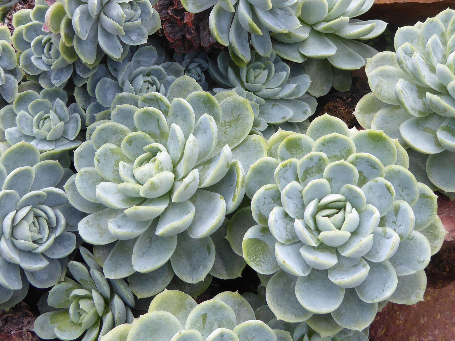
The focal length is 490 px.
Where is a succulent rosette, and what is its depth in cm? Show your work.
Position in the image: (162, 183)
Opposite edges: (131, 286), (199, 86)
Size in pixels = √((199 − 131)² + (286 − 86)²) = 211 px
Actual size ≈ 13.9 cm
Depth = focal length × actual size / size in pixels = 490 × 13.9 / 211 = 32.3 cm
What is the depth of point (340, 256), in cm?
28.9
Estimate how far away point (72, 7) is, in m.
0.349
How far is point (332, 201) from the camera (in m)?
0.291
